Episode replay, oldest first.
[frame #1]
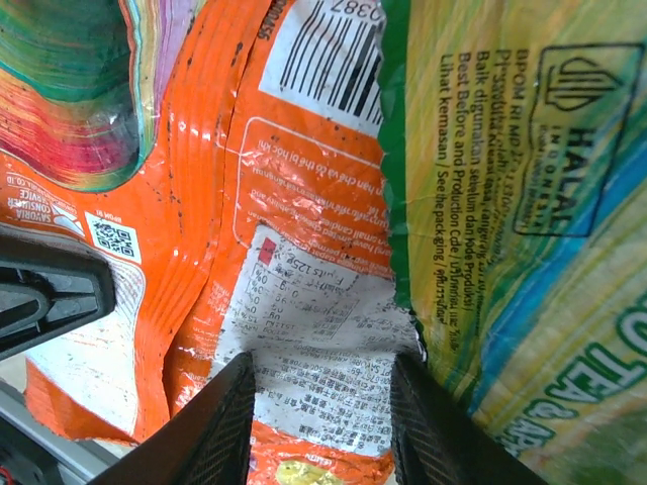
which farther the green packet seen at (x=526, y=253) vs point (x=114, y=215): Point (x=114, y=215)
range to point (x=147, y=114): 76 mm
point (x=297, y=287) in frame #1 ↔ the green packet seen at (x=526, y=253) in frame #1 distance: 41 mm
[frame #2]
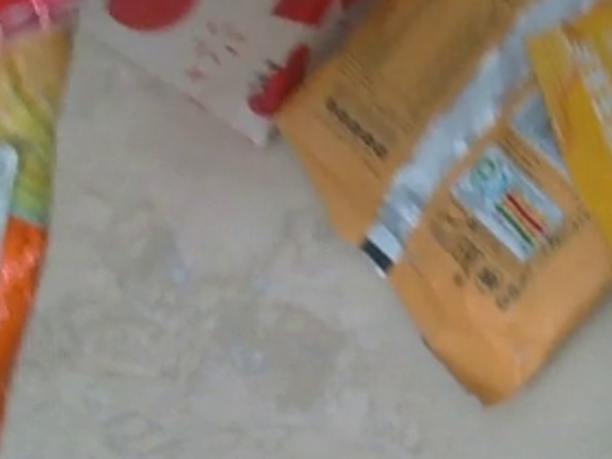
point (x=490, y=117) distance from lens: 306 mm
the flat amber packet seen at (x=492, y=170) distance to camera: 306 mm
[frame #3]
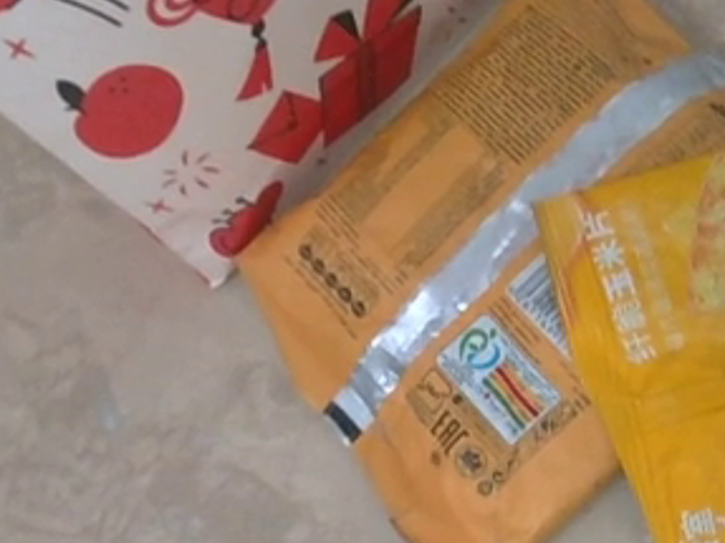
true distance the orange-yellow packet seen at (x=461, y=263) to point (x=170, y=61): 112 mm
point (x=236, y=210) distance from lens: 372 mm
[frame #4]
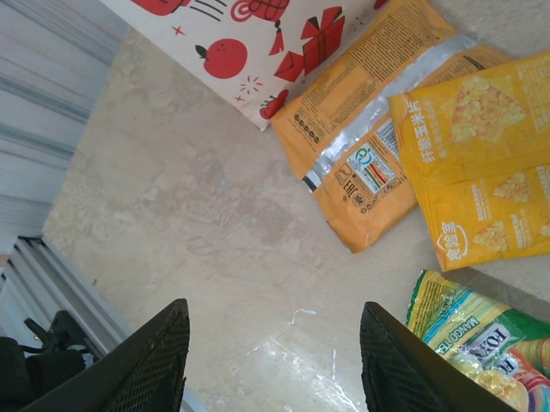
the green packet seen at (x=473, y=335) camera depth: 210 mm
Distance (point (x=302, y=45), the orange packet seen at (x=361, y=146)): 101 mm
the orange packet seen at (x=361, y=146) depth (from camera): 277 mm
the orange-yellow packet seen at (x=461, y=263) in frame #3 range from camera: 332 mm
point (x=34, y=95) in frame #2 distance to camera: 116 mm
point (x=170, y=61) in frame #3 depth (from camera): 309 mm
